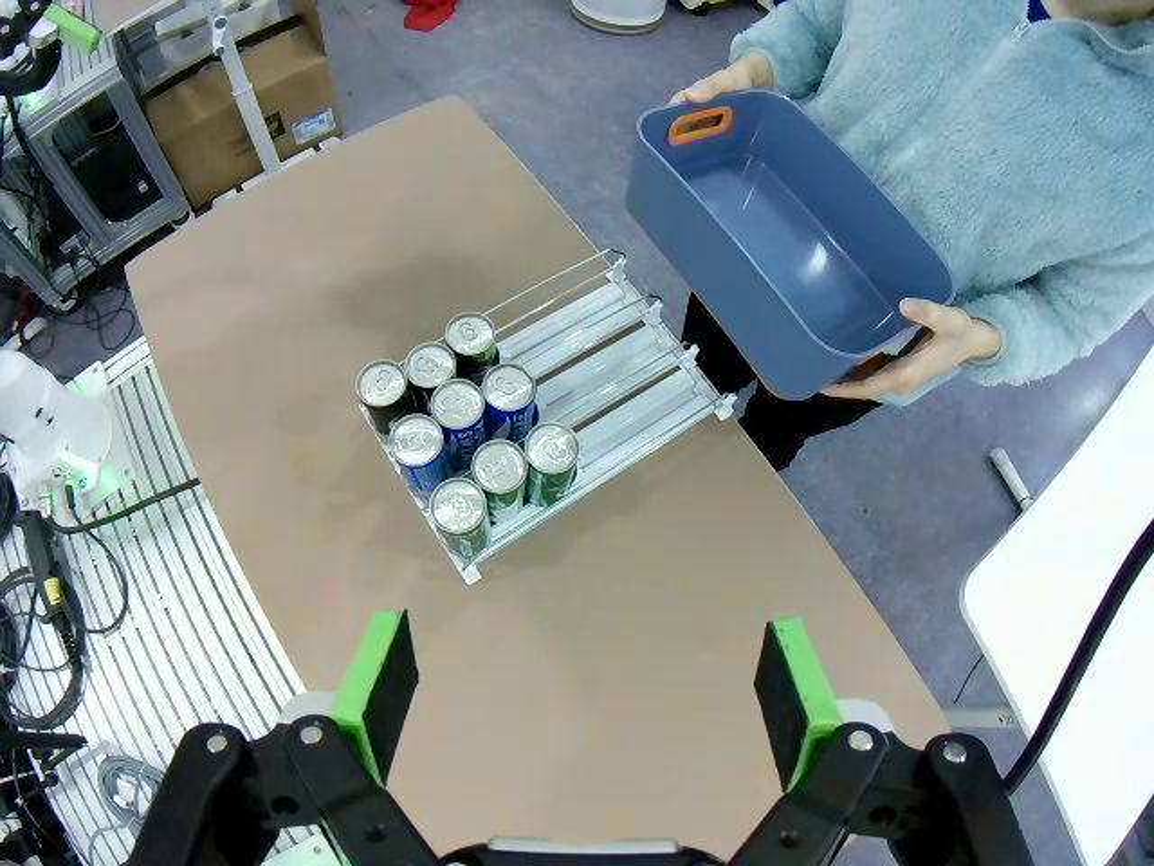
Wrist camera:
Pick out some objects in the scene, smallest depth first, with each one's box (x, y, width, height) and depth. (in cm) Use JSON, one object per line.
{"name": "green soda can", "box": [429, 478, 61, 83], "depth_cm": 57.5}
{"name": "blue soda can", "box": [388, 415, 63, 85], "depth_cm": 59.1}
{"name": "green soda can", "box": [471, 440, 57, 83], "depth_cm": 59.1}
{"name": "green soda can", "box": [525, 424, 54, 83], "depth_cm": 60.3}
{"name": "blue soda can", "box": [429, 379, 58, 90], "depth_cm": 60.7}
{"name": "blue soda can", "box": [481, 364, 55, 80], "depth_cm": 61.7}
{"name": "black soda can", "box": [355, 359, 60, 78], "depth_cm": 62.4}
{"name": "black soda can", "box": [406, 341, 50, 72], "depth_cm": 63.7}
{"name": "white table", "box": [961, 352, 193, 514], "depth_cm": 74.9}
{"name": "white table", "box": [11, 339, 294, 527], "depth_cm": 75.4}
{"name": "white can rack", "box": [442, 251, 294, 334], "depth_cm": 78.8}
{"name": "brown cardboard box", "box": [146, 20, 195, 187], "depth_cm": 154.3}

